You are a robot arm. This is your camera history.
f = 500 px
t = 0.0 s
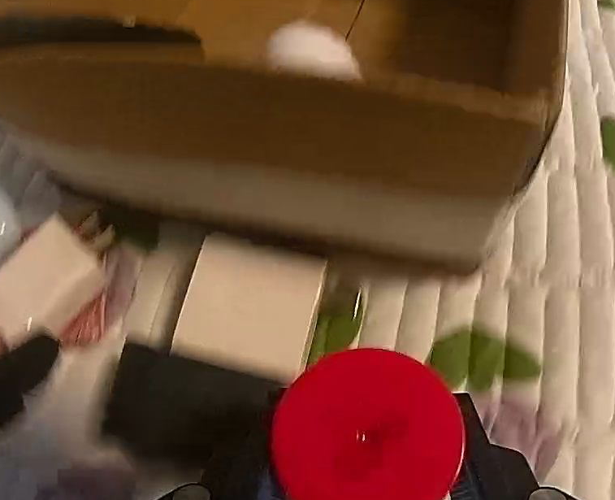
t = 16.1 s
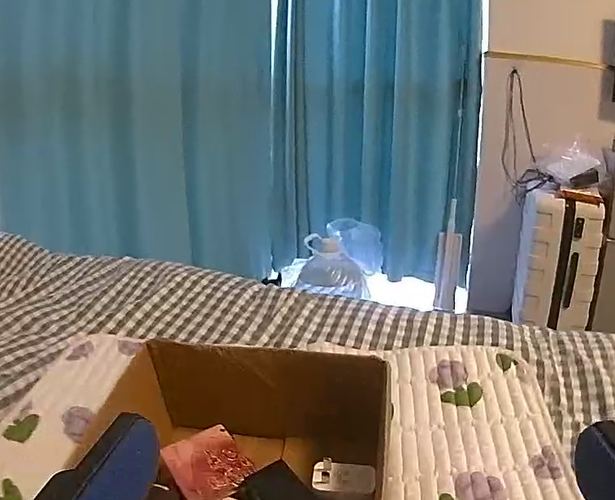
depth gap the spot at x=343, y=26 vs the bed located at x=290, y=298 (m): 1.45
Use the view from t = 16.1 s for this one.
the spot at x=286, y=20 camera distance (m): 2.14
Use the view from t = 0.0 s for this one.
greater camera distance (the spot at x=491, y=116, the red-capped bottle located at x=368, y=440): spot at x=491, y=116
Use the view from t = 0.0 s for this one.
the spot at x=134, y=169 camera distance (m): 0.17
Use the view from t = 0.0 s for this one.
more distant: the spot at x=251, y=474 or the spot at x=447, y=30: spot at x=447, y=30
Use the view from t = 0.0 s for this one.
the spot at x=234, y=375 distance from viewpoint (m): 0.16
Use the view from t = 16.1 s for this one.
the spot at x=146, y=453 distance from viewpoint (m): 0.10
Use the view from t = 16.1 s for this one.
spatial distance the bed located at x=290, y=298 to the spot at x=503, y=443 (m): 0.35
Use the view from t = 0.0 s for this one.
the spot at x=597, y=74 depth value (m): 0.24
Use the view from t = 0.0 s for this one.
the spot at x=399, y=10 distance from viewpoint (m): 0.27
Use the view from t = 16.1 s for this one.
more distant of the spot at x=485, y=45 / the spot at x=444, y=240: spot at x=444, y=240
